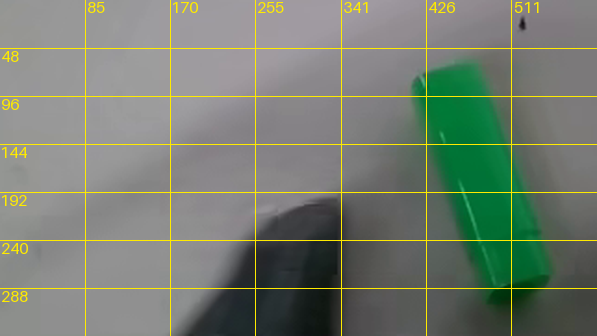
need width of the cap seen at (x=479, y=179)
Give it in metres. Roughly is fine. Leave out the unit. 0.01
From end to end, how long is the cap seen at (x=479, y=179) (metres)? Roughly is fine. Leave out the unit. 0.03
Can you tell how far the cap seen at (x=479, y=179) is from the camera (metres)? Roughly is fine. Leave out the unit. 0.10
